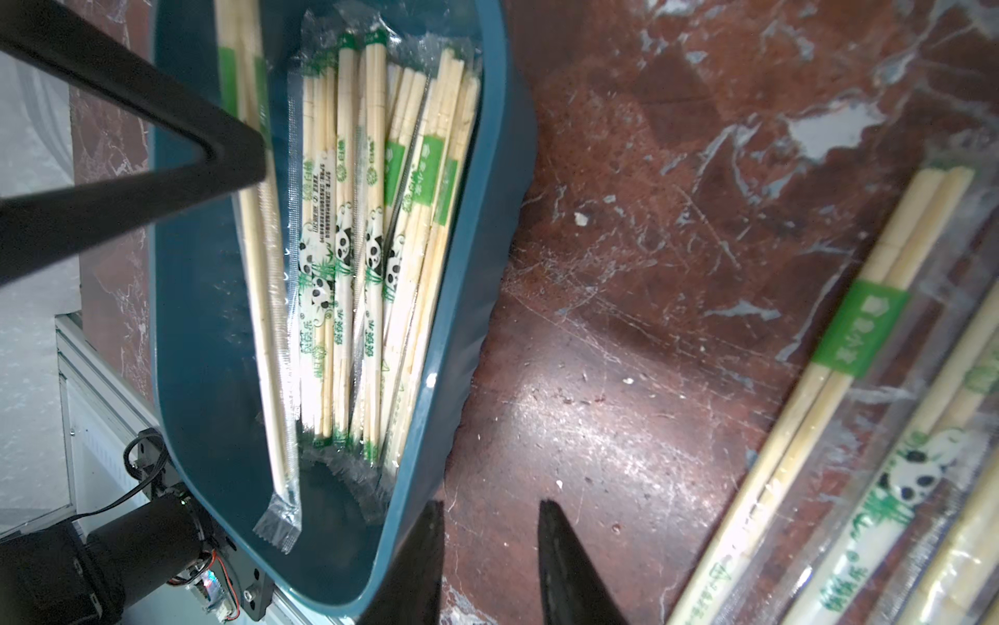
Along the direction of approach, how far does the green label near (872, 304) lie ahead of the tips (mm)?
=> 33
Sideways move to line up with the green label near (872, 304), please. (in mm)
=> right: 114
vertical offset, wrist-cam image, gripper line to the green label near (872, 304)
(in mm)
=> up: 43
